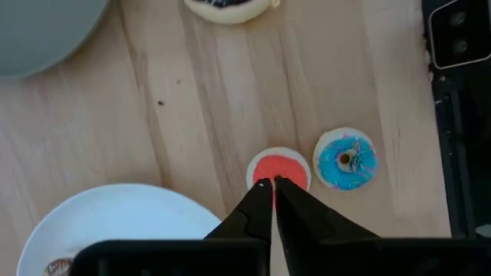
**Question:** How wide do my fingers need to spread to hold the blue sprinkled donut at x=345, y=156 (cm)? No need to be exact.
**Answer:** 5cm or so.

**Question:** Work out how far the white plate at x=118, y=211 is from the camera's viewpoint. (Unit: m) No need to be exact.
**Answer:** Its depth is about 0.21m.

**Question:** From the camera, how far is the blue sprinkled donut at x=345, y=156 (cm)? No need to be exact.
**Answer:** Maybe 19cm.

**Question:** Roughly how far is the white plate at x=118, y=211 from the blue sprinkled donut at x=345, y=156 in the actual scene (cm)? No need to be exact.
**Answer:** Around 19cm.

